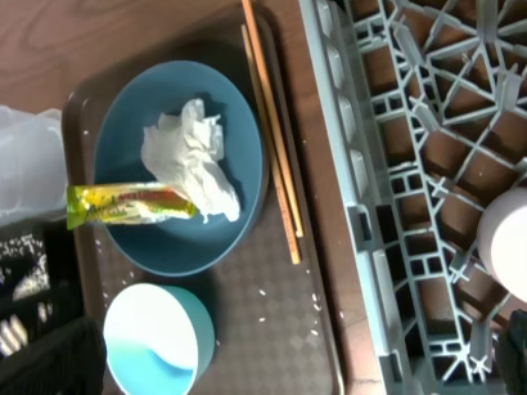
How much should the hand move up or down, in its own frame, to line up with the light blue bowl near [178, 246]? It's 0.154m down.
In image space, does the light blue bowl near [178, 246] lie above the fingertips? Yes.
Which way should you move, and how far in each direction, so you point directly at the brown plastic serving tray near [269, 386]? The offset is 0.027m left and 0.259m down.
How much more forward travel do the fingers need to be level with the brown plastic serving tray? Looks like 0.215m.
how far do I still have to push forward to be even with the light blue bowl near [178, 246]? Looks like 0.299m.
